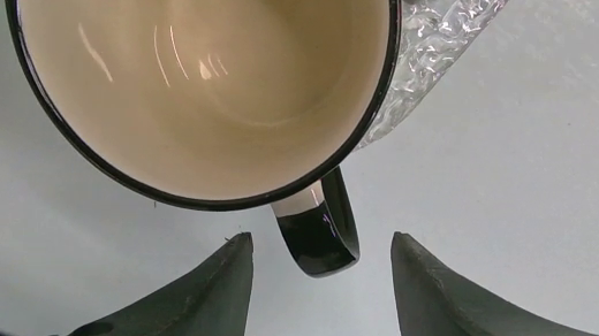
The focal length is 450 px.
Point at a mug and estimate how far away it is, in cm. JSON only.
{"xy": [251, 100], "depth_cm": 17.3}
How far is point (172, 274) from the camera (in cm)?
22.2
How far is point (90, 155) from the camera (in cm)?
10.9
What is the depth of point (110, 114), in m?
0.12
